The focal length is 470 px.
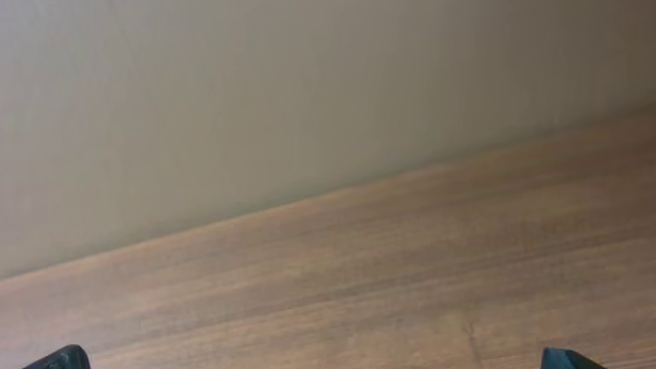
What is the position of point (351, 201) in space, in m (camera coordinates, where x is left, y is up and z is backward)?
(-0.030, -0.022, -0.602)

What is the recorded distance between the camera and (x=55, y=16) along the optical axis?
0.560 m

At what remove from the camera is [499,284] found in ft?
1.259

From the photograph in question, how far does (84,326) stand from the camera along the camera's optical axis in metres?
0.507

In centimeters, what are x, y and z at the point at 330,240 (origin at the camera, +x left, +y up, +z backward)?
(-0.2, -6.2, -52.5)

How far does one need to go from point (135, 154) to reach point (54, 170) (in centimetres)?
11.8

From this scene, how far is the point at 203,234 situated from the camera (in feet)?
2.068

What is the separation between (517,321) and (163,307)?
1.159 feet

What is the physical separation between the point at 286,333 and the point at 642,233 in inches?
12.20

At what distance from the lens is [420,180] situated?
0.599 meters

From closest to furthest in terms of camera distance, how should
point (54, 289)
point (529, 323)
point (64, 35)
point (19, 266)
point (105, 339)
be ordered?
1. point (529, 323)
2. point (105, 339)
3. point (64, 35)
4. point (54, 289)
5. point (19, 266)

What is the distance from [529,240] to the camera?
0.425 meters

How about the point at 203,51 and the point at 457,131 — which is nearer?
the point at 203,51

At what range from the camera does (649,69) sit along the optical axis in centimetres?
59.9

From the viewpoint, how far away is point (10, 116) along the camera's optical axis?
60.8cm

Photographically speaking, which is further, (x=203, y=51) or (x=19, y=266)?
(x=19, y=266)

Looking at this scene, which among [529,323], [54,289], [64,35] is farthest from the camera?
[54,289]

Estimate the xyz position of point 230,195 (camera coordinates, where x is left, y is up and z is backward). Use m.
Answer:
(0.138, -0.016, -0.660)

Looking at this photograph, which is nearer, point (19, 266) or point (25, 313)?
point (25, 313)

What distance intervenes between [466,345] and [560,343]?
0.062 m

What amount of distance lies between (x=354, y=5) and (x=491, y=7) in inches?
6.41

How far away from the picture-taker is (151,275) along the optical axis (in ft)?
1.879

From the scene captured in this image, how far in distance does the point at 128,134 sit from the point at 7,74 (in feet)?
0.524
